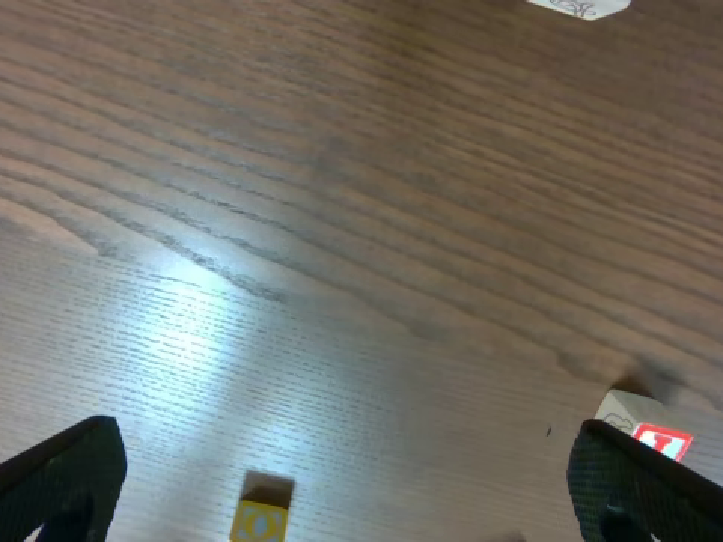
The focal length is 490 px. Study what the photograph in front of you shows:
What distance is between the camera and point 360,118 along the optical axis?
0.221 m

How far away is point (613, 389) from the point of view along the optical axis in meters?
0.270

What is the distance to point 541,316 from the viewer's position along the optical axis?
25.5 cm

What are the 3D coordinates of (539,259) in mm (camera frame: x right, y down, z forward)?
(88, -6, 245)

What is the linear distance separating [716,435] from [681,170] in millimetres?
157

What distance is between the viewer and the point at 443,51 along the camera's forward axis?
0.213 m

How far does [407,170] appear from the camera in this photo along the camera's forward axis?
0.229 metres

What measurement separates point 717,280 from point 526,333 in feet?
0.321

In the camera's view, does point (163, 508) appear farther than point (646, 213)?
Yes

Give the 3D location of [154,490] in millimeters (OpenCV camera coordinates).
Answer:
(-123, 130, 284)

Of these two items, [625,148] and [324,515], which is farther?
[324,515]

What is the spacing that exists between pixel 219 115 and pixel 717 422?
0.311m

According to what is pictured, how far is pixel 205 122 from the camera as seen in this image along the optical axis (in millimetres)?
219

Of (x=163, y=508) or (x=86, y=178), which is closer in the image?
(x=86, y=178)

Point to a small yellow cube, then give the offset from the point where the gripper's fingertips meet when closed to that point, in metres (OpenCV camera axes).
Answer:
[261, 517], offset (-0.053, 0.108, 0.184)

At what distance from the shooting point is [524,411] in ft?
0.895

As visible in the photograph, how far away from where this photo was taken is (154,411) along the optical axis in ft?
0.874

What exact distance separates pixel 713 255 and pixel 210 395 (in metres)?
0.268
